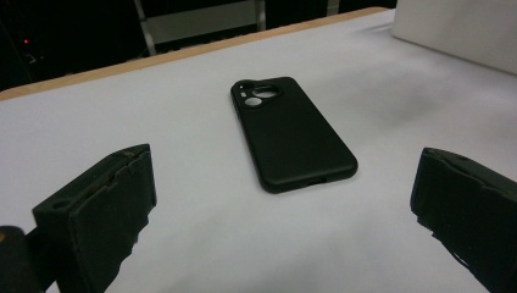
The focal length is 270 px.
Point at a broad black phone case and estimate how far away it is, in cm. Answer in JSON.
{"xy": [303, 155], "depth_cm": 20.9}
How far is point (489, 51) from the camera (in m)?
0.328
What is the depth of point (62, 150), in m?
0.243
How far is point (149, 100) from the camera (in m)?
0.307
